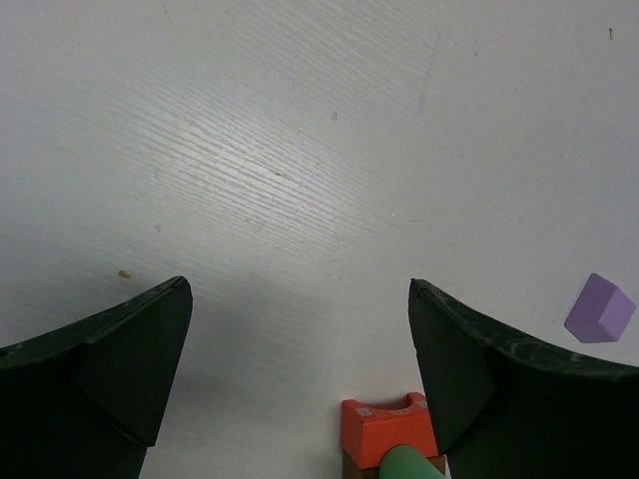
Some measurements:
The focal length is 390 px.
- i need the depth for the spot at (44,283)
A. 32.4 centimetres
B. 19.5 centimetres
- B.
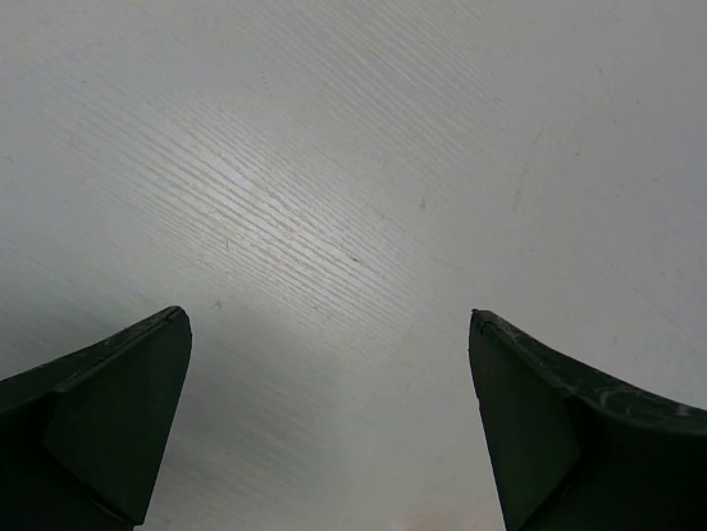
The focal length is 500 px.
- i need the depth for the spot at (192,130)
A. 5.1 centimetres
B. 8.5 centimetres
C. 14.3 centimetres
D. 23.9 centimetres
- D.
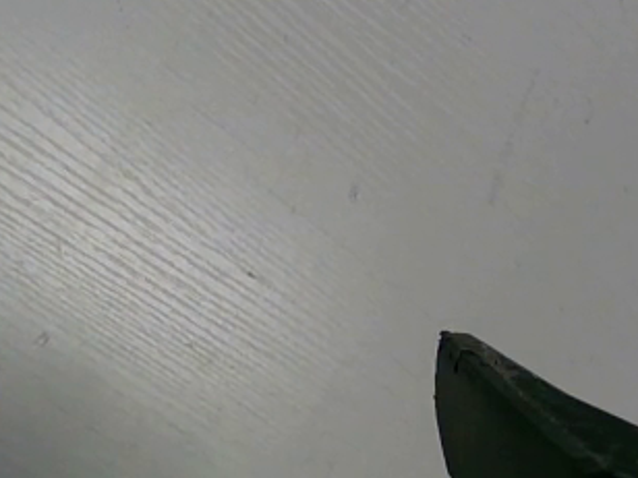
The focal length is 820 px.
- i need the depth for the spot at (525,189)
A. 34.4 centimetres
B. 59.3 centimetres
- A.
